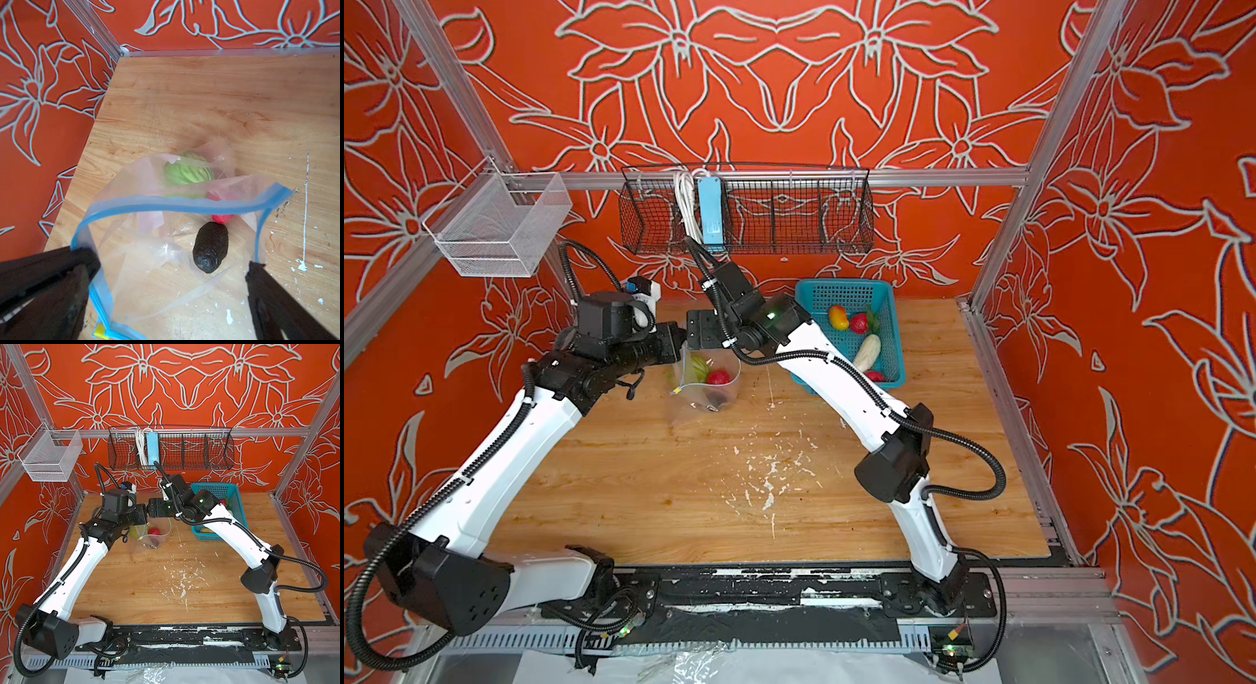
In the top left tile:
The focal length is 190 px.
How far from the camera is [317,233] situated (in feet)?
1.003

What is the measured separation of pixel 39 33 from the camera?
0.447m

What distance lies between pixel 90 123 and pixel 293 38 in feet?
1.915

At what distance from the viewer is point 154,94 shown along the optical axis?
50.7 centimetres

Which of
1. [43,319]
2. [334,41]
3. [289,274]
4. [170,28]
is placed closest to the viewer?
[43,319]

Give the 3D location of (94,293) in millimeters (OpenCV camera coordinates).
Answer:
(-47, 71, 120)

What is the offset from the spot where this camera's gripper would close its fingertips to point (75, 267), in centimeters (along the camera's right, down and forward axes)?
(-4.2, -0.5, -0.6)

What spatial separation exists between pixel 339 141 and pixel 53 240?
679 millimetres

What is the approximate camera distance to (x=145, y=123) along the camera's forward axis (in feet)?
1.626

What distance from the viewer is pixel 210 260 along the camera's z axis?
0.281m

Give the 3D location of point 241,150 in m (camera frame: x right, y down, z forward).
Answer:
(0.143, -0.037, 0.382)

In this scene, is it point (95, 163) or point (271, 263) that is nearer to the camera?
point (271, 263)

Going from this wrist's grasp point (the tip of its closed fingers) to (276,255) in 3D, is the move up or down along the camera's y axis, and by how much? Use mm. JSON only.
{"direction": "down", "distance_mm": 84}

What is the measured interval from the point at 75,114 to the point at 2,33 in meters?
0.226

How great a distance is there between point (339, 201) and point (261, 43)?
1.124ft

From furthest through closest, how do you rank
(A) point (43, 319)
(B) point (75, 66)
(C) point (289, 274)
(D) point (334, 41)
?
(B) point (75, 66) > (D) point (334, 41) > (C) point (289, 274) > (A) point (43, 319)

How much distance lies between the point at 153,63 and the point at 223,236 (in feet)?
1.532

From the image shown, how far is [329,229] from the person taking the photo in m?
0.301

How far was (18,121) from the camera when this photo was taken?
45.5 cm

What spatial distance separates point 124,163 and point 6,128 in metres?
0.280

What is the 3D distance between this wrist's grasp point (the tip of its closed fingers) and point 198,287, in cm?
30.5

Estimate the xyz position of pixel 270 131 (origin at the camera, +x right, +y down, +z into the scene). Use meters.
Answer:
(0.193, -0.070, 0.369)

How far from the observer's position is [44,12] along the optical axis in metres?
0.444

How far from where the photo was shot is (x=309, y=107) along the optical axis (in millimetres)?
351

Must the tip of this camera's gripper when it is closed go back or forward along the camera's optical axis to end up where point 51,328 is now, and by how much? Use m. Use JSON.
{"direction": "back", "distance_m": 0.029}

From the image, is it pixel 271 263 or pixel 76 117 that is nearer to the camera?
pixel 271 263

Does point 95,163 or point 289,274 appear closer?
point 289,274
